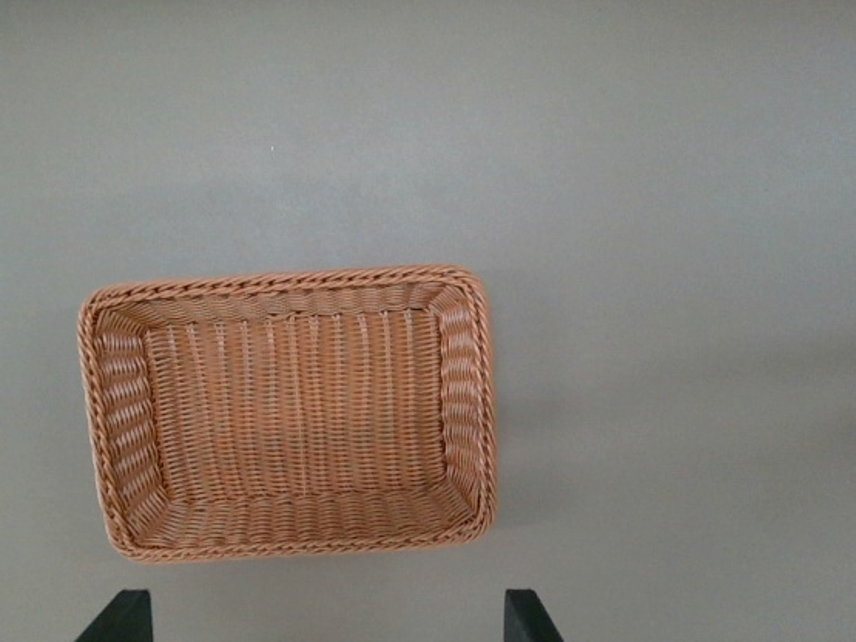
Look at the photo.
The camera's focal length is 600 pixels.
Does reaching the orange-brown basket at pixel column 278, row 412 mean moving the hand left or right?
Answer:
Left.
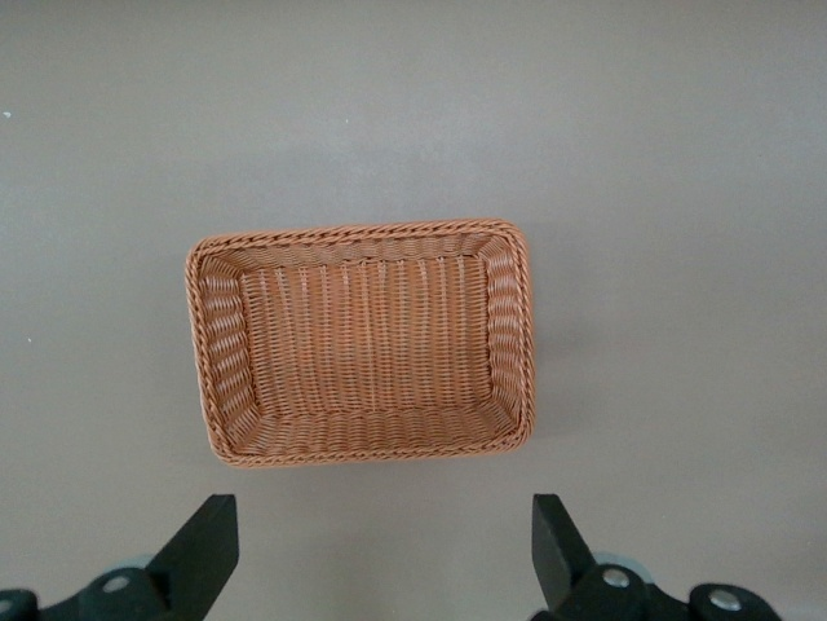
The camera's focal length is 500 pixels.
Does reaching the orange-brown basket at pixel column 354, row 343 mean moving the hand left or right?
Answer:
Left.
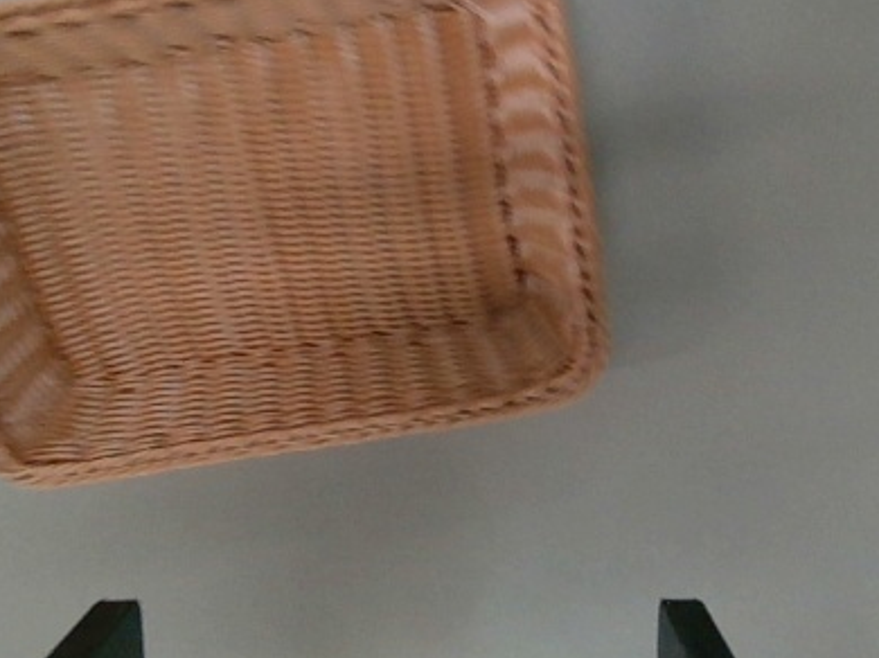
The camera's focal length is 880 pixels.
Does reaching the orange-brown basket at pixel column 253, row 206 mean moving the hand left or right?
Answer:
Left.
